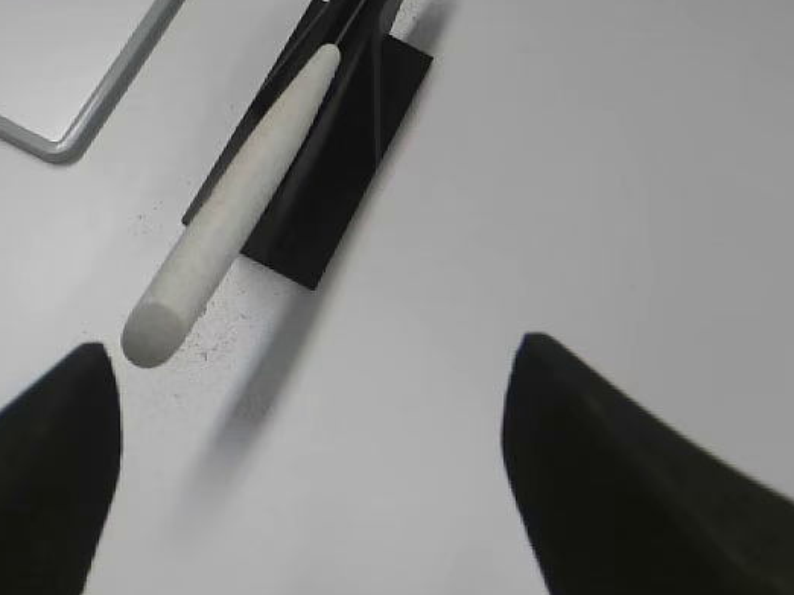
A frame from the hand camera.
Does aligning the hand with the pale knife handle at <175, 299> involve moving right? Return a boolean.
False
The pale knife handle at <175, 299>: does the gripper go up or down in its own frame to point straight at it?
Down.
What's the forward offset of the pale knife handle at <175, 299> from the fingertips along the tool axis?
9.9 centimetres.
